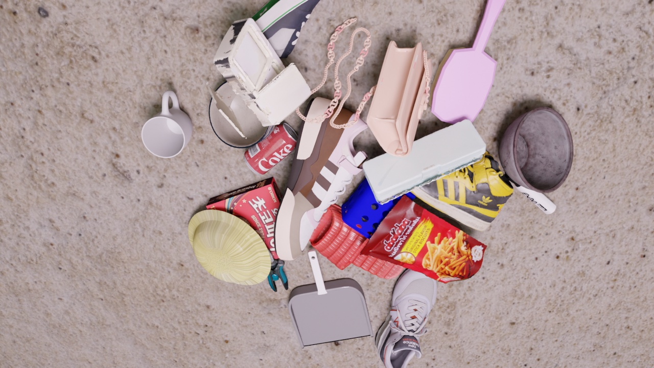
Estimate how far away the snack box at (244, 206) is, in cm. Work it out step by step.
Edges: (273, 177), (273, 259)
Physical size ≈ 15.8 cm
Size in the image = 259 − 177 = 82 px
Focal length ≈ 470 px
Depth = focal length × physical size / size in the image = 470 × 15.8 / 82 = 90.6 cm
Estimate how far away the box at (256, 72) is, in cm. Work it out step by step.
Edges: (227, 29), (297, 108)
Physical size ≈ 15.1 cm
Size in the image = √((297 − 227)² + (108 − 29)²) = 106 px
Depth = focal length × physical size / size in the image = 470 × 15.1 / 106 = 67.0 cm
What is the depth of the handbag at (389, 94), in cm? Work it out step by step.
Edges: (323, 69), (426, 107)
Physical size ≈ 18.1 cm
Size in the image = √((426 − 323)² + (107 − 69)²) = 110 px
Depth = focal length × physical size / size in the image = 470 × 18.1 / 110 = 77.3 cm
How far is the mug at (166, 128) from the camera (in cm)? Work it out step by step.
Edges: (177, 97), (145, 147)
Physical size ≈ 10.2 cm
Size in the image = √((177 − 145)² + (147 − 97)²) = 59 px
Depth = focal length × physical size / size in the image = 470 × 10.2 / 59 = 81.3 cm
